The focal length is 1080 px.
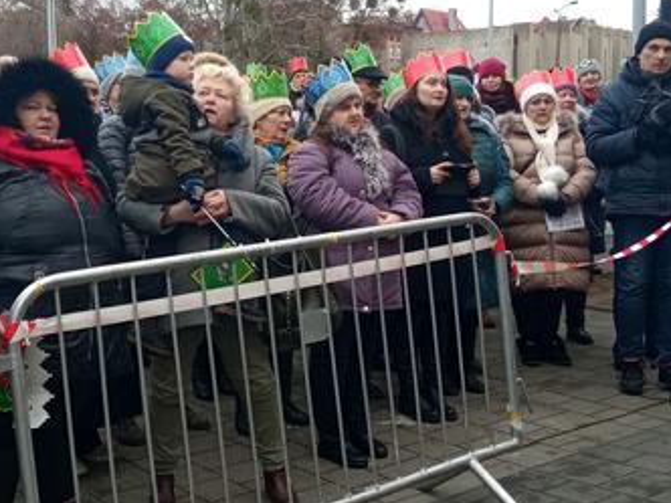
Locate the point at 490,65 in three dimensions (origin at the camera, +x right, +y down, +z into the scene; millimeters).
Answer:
(1213, -1470, 8649)

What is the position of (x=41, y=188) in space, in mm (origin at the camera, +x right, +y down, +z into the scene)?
(-1164, -248, 4204)

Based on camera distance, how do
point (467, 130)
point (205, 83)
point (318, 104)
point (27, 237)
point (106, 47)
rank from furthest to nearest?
point (106, 47) > point (467, 130) > point (318, 104) > point (205, 83) > point (27, 237)

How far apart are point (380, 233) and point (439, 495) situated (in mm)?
1395

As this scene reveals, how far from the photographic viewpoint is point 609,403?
677 cm

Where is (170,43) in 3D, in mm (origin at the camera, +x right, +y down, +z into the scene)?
(-766, -969, 4976)

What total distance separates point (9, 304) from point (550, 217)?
4327mm

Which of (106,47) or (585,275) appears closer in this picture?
(585,275)

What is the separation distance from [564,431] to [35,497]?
3.47 metres

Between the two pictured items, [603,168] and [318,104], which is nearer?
[318,104]

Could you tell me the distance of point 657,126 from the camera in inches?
265

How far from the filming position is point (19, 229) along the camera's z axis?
163 inches

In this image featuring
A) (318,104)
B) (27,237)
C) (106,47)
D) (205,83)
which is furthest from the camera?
(106,47)

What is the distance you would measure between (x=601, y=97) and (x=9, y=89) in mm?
4171

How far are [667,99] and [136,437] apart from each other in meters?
3.76

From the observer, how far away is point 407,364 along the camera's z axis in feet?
20.8

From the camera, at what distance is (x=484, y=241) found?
17.0 ft

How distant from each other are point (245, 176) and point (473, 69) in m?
5.05

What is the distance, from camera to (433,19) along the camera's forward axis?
7559 cm

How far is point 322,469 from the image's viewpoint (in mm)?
5498

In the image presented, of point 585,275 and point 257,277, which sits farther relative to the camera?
point 585,275

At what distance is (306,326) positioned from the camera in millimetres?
4436

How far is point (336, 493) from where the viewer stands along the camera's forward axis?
512 cm
